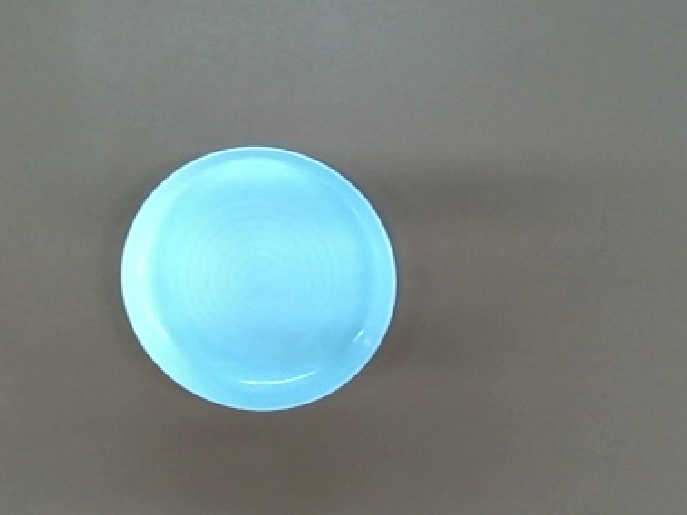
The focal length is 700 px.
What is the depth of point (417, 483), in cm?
54.3
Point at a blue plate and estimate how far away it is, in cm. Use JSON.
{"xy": [258, 258], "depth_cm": 47.8}
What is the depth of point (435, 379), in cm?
51.0
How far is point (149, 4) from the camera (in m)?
0.427
